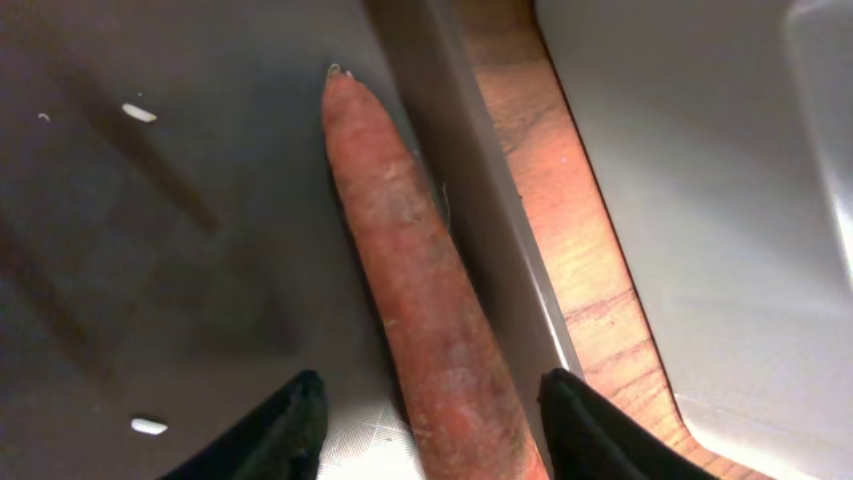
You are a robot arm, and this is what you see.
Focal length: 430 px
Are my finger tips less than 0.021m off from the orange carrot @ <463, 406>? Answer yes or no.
Yes
